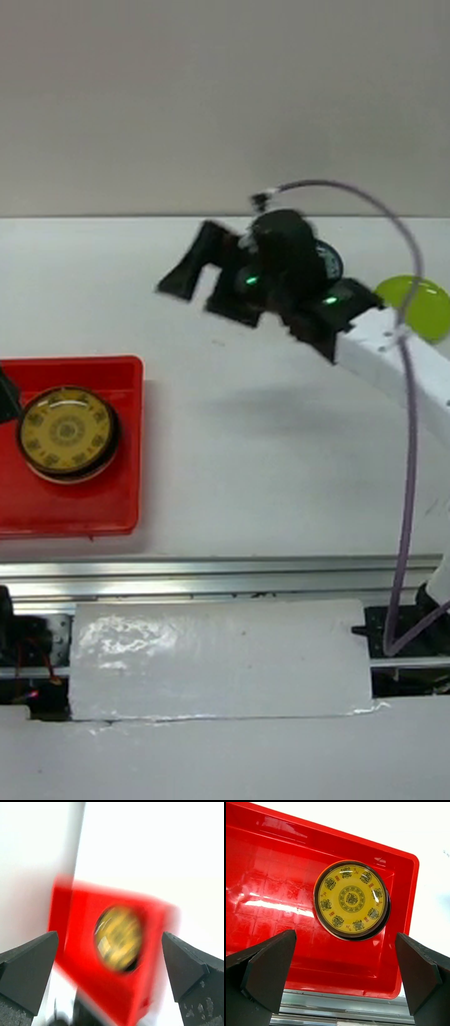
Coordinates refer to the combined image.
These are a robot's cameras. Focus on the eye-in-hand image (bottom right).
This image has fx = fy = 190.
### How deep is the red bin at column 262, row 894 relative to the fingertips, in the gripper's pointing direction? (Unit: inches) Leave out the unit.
7

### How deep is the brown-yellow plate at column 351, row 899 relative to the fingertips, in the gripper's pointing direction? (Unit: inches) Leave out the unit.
7

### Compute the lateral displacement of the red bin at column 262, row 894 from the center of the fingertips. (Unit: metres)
left 0.17

